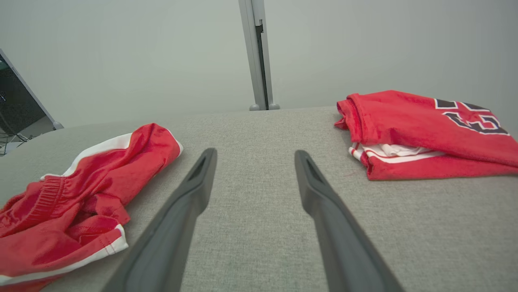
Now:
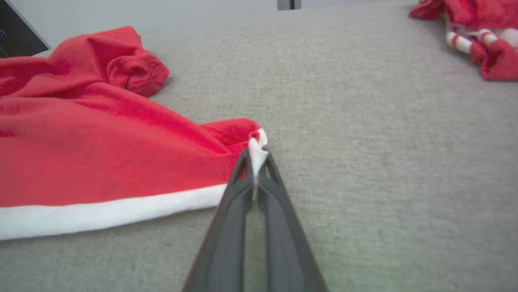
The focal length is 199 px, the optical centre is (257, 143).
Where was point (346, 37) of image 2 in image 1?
[292, 145]
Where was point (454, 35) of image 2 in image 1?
[352, 149]
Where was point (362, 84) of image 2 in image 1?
[296, 184]
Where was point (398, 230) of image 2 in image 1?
[304, 281]
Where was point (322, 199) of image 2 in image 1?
[266, 264]
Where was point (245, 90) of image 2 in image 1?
[224, 187]
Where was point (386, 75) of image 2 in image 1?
hidden
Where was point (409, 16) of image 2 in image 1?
[334, 126]
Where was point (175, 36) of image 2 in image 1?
[175, 135]
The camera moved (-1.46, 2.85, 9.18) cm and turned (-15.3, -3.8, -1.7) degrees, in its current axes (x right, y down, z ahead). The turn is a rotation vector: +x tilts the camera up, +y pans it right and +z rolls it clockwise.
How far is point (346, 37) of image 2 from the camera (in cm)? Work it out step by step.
Same point in image 1: (292, 145)
Lens distortion: small
With the camera's turn undone = (292, 145) rotated by (15.3, 3.8, 1.7) degrees = (308, 92)
Shift in y = 92 - 37 = 55 px
Pixels from centre = 92 - 143 = -51 px
Depth = (focal length * move down - pixels from centre * move ahead) / shift = (199 * 2.85 - (-51) * 9.18) / 55 = (567.15 - (-468.18)) / 55 = 1035.33 / 55 = 18.8 cm
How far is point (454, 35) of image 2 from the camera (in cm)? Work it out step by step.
Same point in image 1: (352, 149)
Lens distortion: too large to triangulate
Estimated depth ~ 14.3 cm
